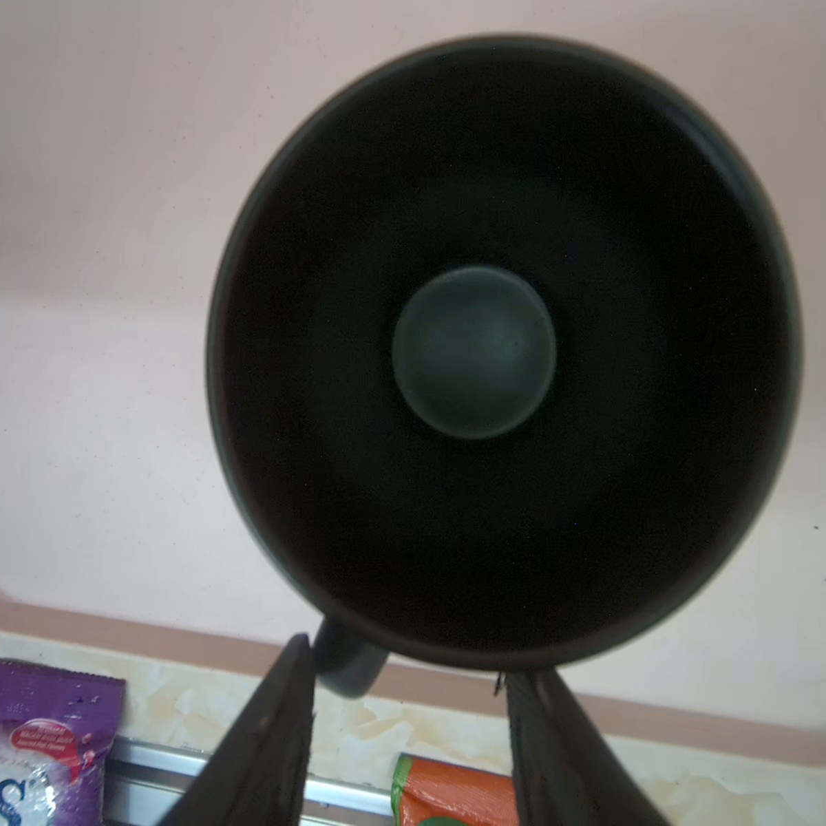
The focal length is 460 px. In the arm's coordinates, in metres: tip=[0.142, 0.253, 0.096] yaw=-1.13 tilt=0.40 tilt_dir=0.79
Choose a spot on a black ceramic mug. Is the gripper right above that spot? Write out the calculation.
Black ceramic mug: at (505, 336)
Going straight down, the gripper lands at: (438, 519)
Error right in the picture ≈ 0.023 m
Error up in the picture ≈ 0.064 m
Picture right, in the arm's axes = (cos(yaw), sin(yaw)) = (cos(-1.13), sin(-1.13)) = (0.427, -0.904)
Picture up, in the arm's axes = (-sin(yaw), cos(yaw)) = (0.904, 0.427)
Move = error right × picture right + error up × picture up = 0.023 × (0.427, -0.904) + 0.064 × (0.904, 0.427) = (0.068, 0.007) m
Goal = tip + move = (0.142, 0.253) + (0.068, 0.007) = (0.210, 0.260) m
Length of the move = √(0.068² + 0.007²) = 0.068 m
Lined up (within 0.02 m)? 0.068 ≥ 0.02, so no
